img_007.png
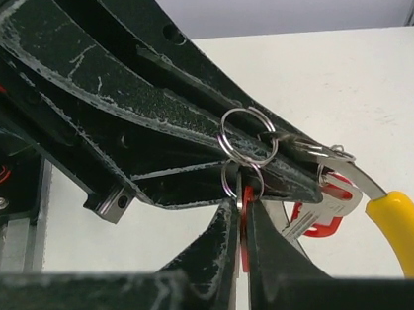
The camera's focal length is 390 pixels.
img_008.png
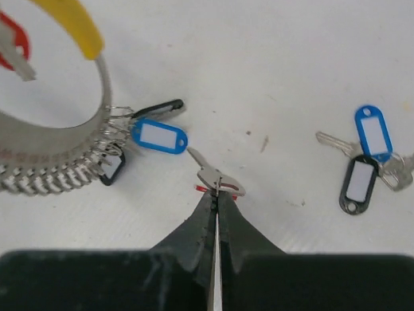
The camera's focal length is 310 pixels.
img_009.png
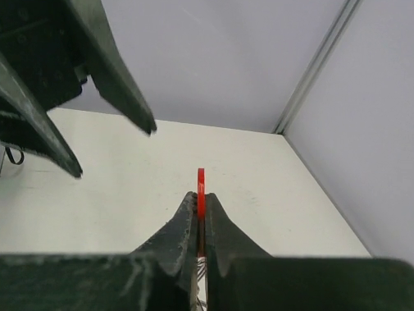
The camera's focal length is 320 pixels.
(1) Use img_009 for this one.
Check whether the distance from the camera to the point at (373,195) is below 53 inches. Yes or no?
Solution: yes
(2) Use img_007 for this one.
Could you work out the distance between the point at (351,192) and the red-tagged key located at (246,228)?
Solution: They're about 1.9 inches apart.
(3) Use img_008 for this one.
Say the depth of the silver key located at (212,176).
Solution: The depth is 10.0 inches.
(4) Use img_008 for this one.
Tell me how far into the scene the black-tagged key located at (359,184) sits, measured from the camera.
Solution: Maybe 9.2 inches.
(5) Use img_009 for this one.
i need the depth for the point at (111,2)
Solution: Around 25.7 inches.
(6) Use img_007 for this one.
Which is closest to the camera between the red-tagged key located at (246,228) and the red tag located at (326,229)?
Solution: It's the red-tagged key.
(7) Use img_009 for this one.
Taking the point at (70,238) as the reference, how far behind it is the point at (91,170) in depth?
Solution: by 4.8 inches
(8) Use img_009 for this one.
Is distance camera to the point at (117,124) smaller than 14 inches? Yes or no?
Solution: no
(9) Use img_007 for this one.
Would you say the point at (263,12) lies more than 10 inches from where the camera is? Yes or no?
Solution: yes
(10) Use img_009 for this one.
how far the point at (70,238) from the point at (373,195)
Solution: 24.7 inches
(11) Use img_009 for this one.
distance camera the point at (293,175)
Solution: 32.3 inches from the camera.
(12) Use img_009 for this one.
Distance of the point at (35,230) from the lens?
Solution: Somewhere near 18.0 inches.
